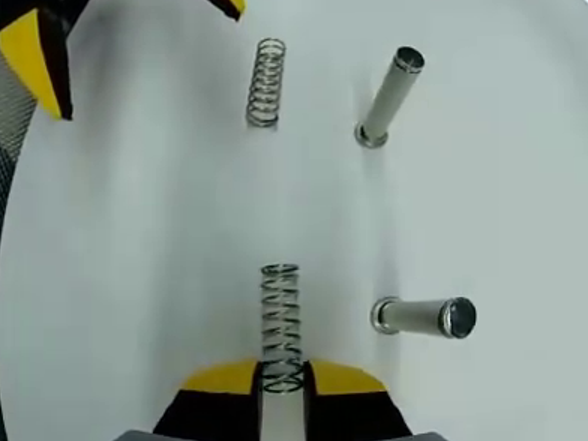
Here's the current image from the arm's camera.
Going straight from the thin silver coil spring at (281, 278) to the metal pin at (371, 132) covers 80 mm.
A grasp on the thin silver coil spring at (281, 278) requires a jaw opening of about 16 mm.
